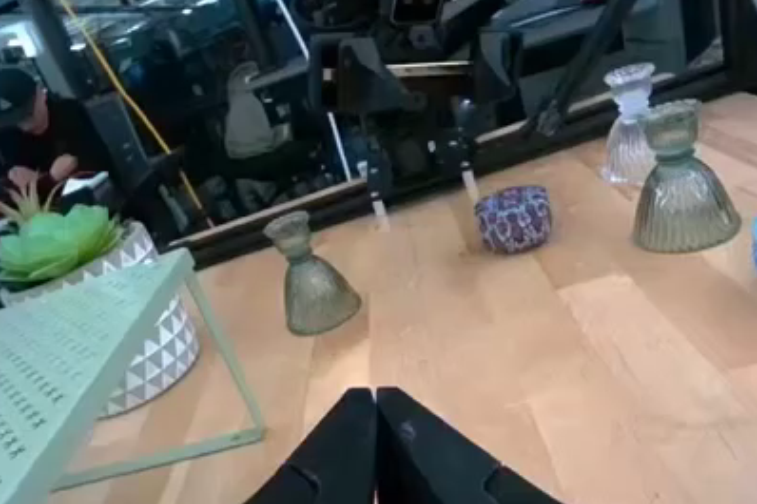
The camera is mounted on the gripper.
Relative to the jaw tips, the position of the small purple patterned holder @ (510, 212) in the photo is higher.
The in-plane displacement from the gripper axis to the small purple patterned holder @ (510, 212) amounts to 15.2 centimetres right and 4.4 centimetres down.
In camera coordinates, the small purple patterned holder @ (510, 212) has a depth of 50.8 centimetres.
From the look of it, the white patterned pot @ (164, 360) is 53.1 centimetres from the camera.
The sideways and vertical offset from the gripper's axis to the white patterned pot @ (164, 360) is 13.9 centimetres left and 16.9 centimetres down.
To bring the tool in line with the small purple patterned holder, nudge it right.
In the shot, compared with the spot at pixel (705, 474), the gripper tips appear higher.
